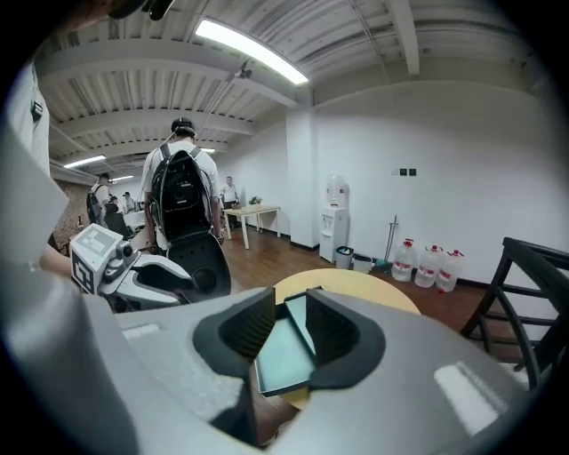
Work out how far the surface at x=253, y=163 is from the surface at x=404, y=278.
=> 374 centimetres.
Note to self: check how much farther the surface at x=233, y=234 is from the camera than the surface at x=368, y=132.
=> 208 centimetres.
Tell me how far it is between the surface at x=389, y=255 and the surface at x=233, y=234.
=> 350 centimetres.
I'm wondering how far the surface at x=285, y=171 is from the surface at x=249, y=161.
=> 137 centimetres.
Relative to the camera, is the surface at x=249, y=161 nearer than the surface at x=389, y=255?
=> No.
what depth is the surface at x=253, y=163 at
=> 312 centimetres.
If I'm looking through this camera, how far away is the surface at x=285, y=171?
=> 251 centimetres.
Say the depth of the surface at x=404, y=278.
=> 133 centimetres.
